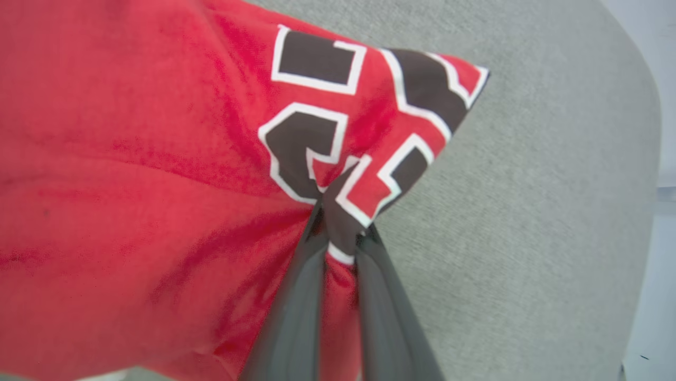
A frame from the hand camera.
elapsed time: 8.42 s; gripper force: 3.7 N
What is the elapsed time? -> The elapsed time is 8.42 s.
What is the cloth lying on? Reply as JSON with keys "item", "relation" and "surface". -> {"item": "cloth", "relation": "on", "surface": "grey surface"}
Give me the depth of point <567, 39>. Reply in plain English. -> Roughly 20.5 cm from the viewpoint.
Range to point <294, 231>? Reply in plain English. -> Looks like 10.7 cm.
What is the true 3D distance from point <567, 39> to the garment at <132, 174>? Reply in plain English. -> Looks like 31.1 cm.
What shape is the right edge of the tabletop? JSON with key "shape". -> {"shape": "curved"}
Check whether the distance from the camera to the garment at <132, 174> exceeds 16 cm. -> No
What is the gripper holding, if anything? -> The gripper is pinching a red cloth with dark, white-outlined markings.
